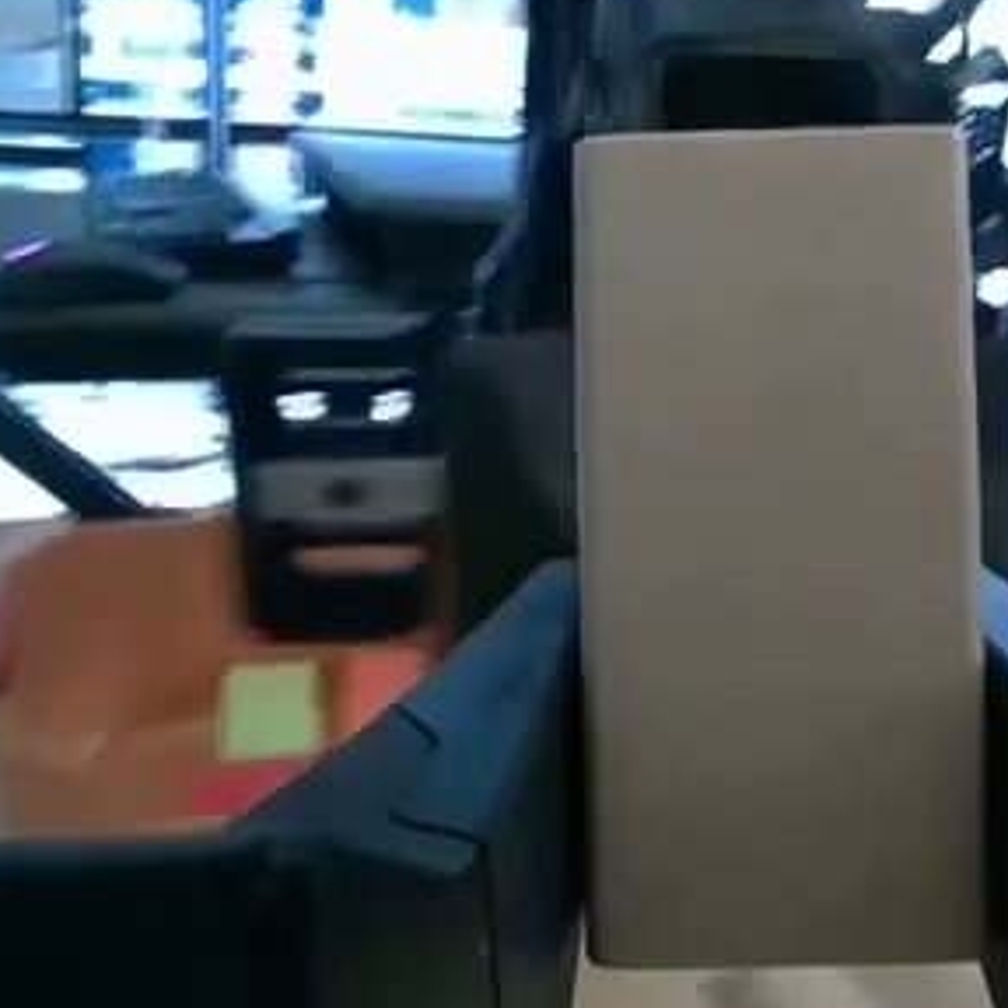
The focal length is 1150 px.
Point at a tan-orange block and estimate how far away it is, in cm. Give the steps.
Position in the image: (771, 481)
Opposite edges: (769, 132), (790, 965)
Apparent span = √((790 - 769)² + (965 - 132)²) = 833 px
Physical span ≈ 6.1 cm
Depth = focal length · physical span / apparent span = 1150 · 6.1 / 833 = 8.4 cm
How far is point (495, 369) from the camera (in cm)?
16.9
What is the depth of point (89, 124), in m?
2.592
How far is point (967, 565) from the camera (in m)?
0.084
